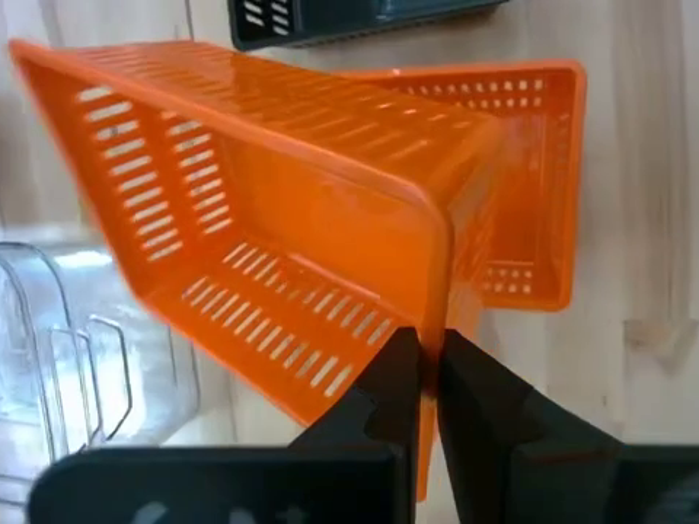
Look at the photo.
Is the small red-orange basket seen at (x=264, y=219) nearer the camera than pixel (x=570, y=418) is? no
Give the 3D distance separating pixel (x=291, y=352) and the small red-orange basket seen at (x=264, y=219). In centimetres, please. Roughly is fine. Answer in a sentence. It comes to 6 centimeters.
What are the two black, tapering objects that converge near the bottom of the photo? Gripper fingers
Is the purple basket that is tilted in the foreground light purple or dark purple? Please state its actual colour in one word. Orange
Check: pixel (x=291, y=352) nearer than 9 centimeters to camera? no
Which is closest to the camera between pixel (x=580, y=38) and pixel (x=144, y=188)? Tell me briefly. Pixel (x=144, y=188), it seems.
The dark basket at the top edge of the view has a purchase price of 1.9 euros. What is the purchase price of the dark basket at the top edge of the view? The purchase price of the dark basket is 1.9 euros.
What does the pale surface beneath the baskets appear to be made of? Light-coloured wood
